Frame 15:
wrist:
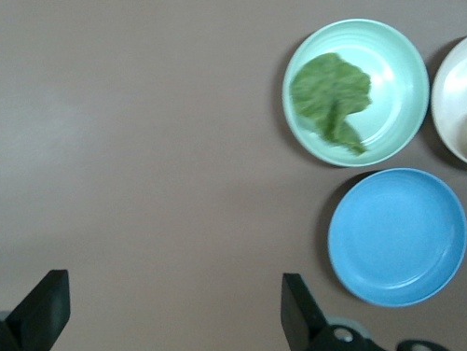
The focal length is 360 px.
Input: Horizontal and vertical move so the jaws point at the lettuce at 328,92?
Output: 19 centimetres to the right; 12 centimetres up
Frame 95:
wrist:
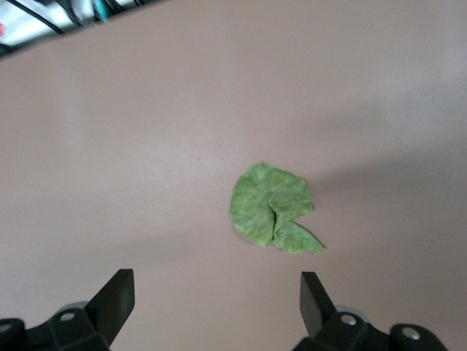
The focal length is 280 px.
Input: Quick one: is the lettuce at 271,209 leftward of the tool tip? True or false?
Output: False
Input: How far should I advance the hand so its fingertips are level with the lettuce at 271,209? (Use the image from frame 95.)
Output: Roughly 20 centimetres
